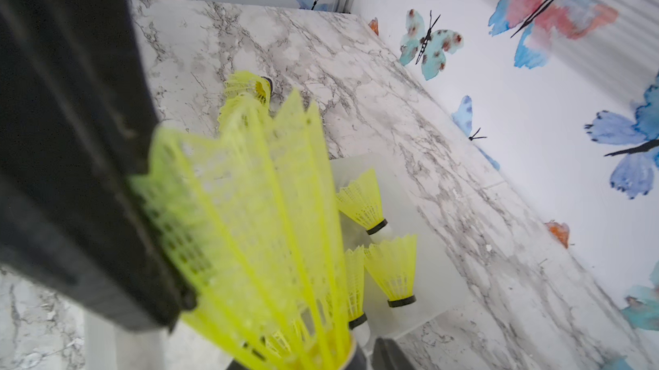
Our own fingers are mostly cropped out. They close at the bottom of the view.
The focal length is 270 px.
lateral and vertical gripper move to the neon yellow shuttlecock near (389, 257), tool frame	right by 0.07 meters, down by 0.07 meters
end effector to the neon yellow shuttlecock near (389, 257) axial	0.14 meters
